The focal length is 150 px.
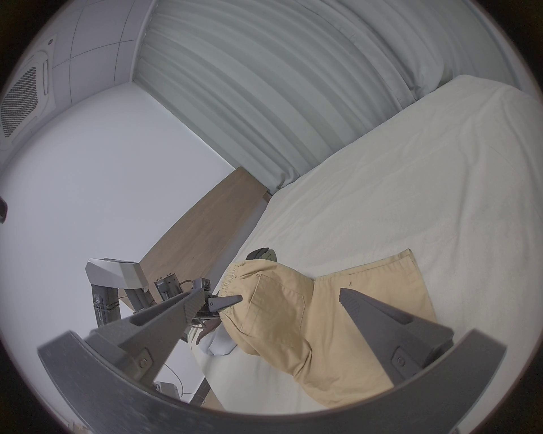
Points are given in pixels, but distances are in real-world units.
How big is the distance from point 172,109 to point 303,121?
1.409 metres

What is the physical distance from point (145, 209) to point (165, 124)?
0.981 metres

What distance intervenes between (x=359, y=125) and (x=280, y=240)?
955 millimetres

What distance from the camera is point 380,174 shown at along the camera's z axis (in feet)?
1.448

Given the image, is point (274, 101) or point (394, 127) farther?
point (274, 101)

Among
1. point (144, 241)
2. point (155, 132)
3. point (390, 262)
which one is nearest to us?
point (390, 262)

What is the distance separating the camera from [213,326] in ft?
1.532

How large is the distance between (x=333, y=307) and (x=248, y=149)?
137.2 centimetres

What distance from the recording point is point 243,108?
1.047 meters

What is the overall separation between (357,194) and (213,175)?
1.251m

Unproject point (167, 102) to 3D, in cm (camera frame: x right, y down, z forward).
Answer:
(-113.4, -125.4, 113.5)

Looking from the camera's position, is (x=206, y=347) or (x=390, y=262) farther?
(x=206, y=347)

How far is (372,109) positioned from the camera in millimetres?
731

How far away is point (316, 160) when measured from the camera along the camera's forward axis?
1150 millimetres

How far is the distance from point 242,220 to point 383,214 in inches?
42.24

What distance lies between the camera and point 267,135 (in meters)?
1.157

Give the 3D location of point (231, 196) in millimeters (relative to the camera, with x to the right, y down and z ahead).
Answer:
(-354, -184, 1274)

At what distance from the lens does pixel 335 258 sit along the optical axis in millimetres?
368

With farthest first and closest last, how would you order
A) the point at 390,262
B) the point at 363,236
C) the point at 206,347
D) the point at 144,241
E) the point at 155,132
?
the point at 155,132 > the point at 144,241 > the point at 206,347 > the point at 363,236 > the point at 390,262

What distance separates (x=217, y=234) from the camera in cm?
107.4

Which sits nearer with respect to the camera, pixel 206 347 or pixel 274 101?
pixel 206 347

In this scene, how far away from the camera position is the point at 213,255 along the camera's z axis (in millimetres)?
995

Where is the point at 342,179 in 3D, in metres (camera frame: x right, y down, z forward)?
(0.342, -0.179, 0.647)
